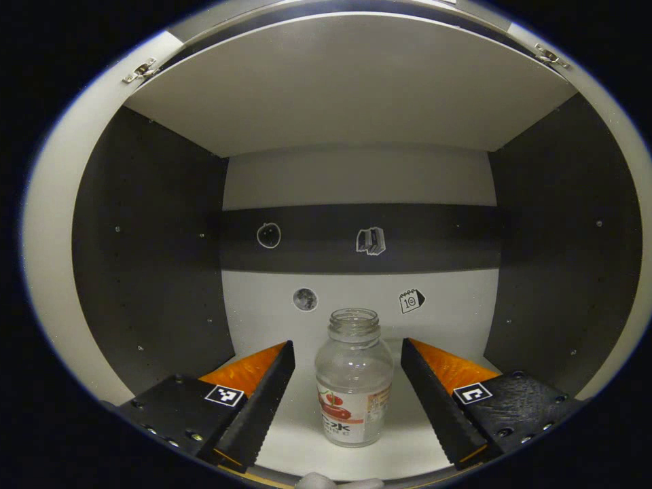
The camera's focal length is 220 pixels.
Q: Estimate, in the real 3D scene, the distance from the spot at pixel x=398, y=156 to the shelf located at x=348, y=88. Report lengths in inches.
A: ~6.9 in.
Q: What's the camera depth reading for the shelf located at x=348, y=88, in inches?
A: ~6.4 in.
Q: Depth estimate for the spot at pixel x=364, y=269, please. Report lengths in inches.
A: ~12.7 in.
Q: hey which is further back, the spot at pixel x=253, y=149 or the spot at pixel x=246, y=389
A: The spot at pixel x=253, y=149.
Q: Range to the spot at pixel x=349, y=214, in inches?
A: ~12.7 in.
